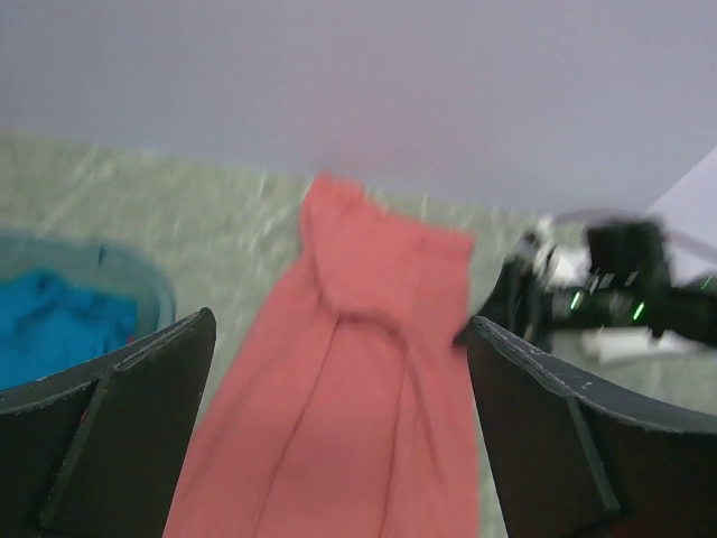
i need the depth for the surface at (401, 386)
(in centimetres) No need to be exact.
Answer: 53 cm
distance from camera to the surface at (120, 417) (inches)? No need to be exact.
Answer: 4 in
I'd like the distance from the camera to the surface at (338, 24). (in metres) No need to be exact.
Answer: 0.53 m
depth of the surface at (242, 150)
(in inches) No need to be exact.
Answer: 25 in
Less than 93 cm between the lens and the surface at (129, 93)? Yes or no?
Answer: Yes
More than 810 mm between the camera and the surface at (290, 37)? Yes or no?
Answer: No
